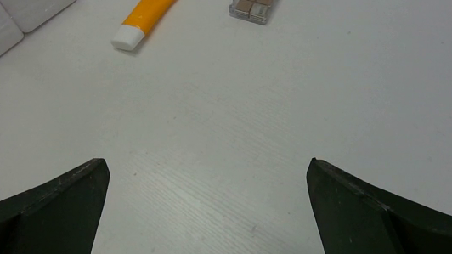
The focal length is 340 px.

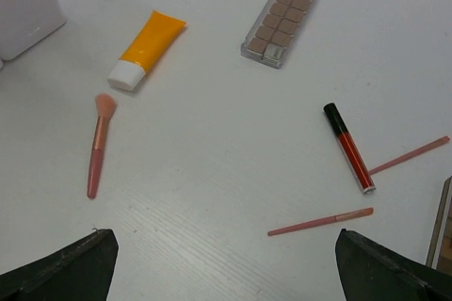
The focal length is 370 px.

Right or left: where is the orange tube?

left

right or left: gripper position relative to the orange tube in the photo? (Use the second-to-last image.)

right

